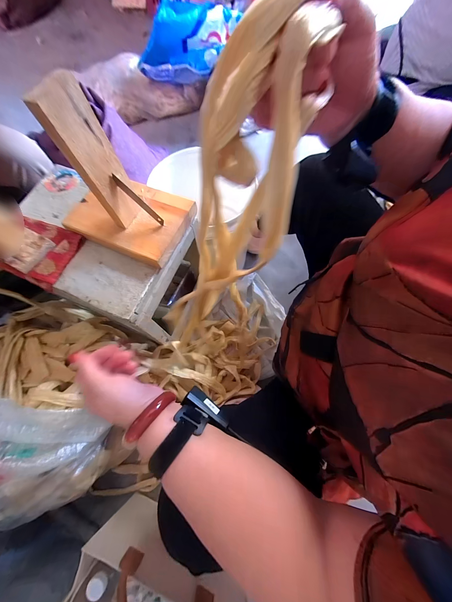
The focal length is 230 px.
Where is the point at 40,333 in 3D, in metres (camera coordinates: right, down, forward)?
(-0.446, 0.079, 0.552)

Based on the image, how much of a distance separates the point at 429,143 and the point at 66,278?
1.827 ft

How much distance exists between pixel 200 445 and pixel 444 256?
275mm

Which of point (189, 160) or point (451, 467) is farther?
point (189, 160)

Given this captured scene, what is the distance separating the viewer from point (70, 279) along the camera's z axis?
0.41 meters

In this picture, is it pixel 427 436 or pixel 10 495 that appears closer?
pixel 427 436

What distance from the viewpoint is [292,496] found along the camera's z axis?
21.8 cm

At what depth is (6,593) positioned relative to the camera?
0.45 meters

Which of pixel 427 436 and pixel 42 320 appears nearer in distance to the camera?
pixel 427 436

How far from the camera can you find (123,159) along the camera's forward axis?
81.1 cm

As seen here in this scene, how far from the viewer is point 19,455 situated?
38.0 centimetres

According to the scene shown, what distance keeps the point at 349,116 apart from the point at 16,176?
0.78 meters

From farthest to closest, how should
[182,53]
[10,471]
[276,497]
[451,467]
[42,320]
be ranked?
[182,53], [42,320], [10,471], [276,497], [451,467]

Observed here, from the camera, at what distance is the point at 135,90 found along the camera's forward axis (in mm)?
1178

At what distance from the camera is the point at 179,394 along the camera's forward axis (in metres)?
0.60

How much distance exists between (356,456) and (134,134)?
1.14 meters

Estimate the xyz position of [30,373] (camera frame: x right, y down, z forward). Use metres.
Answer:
(-0.412, 0.152, 0.482)

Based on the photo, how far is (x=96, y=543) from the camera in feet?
1.46

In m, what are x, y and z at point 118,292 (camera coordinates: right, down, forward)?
(-0.182, -0.015, 0.389)

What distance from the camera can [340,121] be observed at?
21.9cm

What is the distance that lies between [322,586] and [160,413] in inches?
7.45

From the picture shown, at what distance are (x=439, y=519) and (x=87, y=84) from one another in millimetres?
1938

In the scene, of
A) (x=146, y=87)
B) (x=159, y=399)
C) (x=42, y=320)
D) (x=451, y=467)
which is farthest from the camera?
(x=146, y=87)
